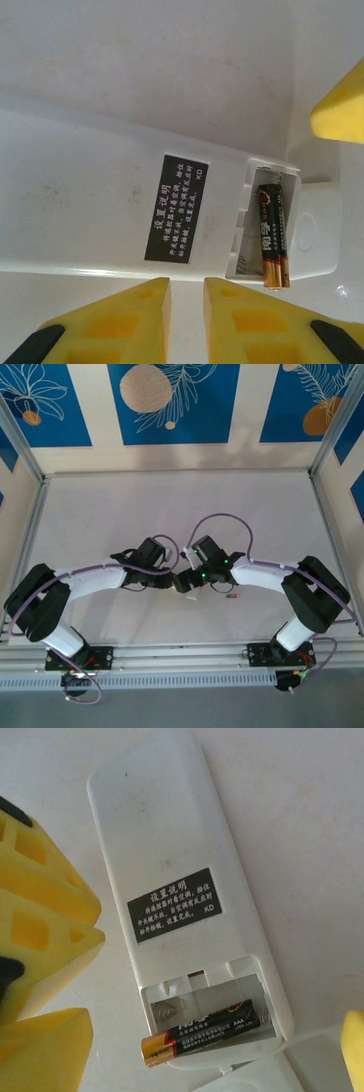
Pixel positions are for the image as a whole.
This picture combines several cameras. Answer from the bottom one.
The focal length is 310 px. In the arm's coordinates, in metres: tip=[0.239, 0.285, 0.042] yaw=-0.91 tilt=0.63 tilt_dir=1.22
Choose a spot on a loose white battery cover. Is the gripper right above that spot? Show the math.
Loose white battery cover: at (237, 1089)
Where the gripper would land: (232, 1011)
Error right in the picture ~ -0.002 m
Error up in the picture ~ -0.032 m
Picture right, in the arm's axes = (cos(yaw), sin(yaw)) = (cos(-0.91), sin(-0.91)) = (0.614, -0.790)
Picture up, in the arm's axes = (-sin(yaw), cos(yaw)) = (0.790, 0.614)
Move = error right * picture right + error up * picture up = -0.002 * (0.614, -0.790) + (-0.032) * (0.790, 0.614) = (-0.027, -0.018) m
Target = tip + move = (0.239, 0.285) + (-0.027, -0.018) = (0.212, 0.267) m
Length of the move = sqrt((-0.027)**2 + (-0.018)**2) = 0.032 m
Lined up (within 0.02 m)? 0.032 >= 0.02, so no
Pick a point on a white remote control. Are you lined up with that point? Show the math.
White remote control: at (166, 843)
Where the gripper would land: (232, 1011)
Error right in the picture ~ -0.026 m
Error up in the picture ~ 0.062 m
Picture right, in the arm's axes = (cos(yaw), sin(yaw)) = (cos(-0.91), sin(-0.91)) = (0.614, -0.790)
Picture up, in the arm's axes = (-sin(yaw), cos(yaw)) = (0.790, 0.614)
Move = error right * picture right + error up * picture up = -0.026 * (0.614, -0.790) + 0.062 * (0.790, 0.614) = (0.033, 0.059) m
Target = tip + move = (0.239, 0.285) + (0.033, 0.059) = (0.272, 0.344) m
Length of the move = sqrt(0.033**2 + 0.059**2) = 0.068 m
Lined up (within 0.02 m)? 0.068 >= 0.02, so no
